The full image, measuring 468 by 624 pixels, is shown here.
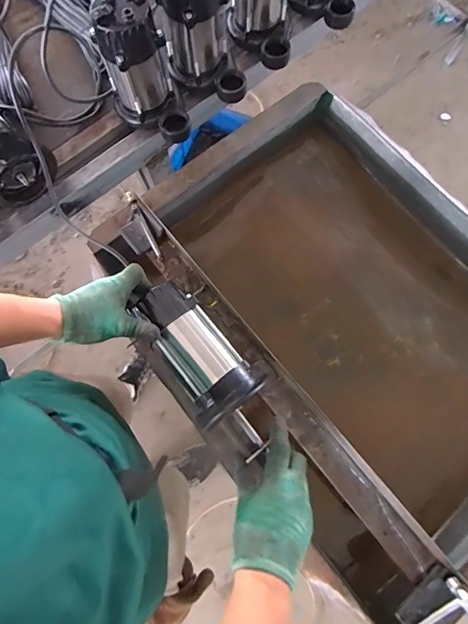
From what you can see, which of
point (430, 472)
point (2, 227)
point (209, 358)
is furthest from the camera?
point (430, 472)

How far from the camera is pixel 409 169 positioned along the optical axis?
713mm

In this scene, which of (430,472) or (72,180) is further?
(430,472)

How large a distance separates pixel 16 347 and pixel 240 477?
901 millimetres

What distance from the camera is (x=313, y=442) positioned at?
60.4 centimetres

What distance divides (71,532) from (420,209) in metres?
0.764

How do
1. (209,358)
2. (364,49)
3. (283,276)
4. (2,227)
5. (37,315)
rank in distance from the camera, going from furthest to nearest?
(364,49) → (283,276) → (2,227) → (209,358) → (37,315)

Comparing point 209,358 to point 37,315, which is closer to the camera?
point 37,315

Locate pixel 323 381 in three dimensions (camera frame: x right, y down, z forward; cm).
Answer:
(18.3, 13.9, 82.9)

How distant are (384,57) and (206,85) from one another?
1255mm

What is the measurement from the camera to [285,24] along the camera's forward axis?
2.346 feet

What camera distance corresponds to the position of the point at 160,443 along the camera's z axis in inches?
51.89

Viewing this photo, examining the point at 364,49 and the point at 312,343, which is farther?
the point at 364,49

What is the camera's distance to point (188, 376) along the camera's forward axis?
1.789 ft

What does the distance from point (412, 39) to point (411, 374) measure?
1.691m

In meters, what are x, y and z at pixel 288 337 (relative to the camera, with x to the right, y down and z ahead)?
(0.114, 0.052, 0.850)

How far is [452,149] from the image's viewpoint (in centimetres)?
156.0

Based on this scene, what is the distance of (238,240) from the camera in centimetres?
83.2

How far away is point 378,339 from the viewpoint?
0.824m

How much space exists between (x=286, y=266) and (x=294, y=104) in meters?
0.321

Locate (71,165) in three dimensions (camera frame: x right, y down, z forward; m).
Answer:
(-0.305, -0.276, 0.702)

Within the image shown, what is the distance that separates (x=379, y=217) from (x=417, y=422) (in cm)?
40.1

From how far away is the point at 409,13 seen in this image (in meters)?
1.616
